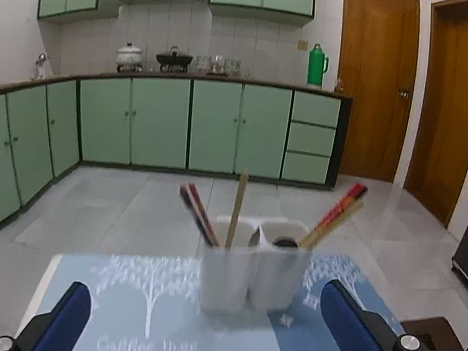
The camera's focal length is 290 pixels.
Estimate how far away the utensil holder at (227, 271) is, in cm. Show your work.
Physical size ≈ 6.7 cm
Edge pixels: (202, 263), (253, 268)
Size in pixels = √((253 - 202)² + (268 - 263)²) = 51 px
Distance = focal length × physical size / size in pixels = 290 × 6.7 / 51 = 38.1 cm
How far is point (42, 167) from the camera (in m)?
1.717
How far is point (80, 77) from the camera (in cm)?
199.8
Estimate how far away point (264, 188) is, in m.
2.161
